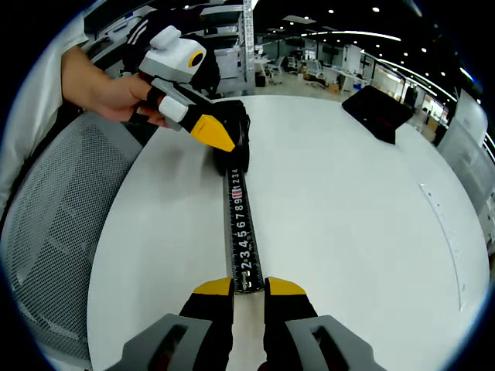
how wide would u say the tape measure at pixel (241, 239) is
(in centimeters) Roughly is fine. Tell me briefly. The tape measure at pixel (241, 239) is roughly 2 cm across.
